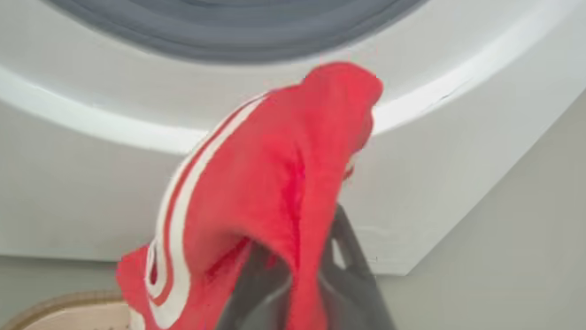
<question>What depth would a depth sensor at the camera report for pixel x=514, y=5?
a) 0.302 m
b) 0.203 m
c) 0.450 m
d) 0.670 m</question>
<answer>a) 0.302 m</answer>
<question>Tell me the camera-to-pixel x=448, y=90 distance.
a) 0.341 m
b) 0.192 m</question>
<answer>a) 0.341 m</answer>
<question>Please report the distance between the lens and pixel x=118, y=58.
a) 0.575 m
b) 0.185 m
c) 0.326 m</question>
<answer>c) 0.326 m</answer>
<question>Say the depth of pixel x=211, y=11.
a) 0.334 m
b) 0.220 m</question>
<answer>a) 0.334 m</answer>
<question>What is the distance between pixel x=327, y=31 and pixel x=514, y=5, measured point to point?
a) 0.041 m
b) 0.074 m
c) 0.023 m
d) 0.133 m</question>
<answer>d) 0.133 m</answer>
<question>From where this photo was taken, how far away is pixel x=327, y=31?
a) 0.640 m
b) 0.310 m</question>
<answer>b) 0.310 m</answer>
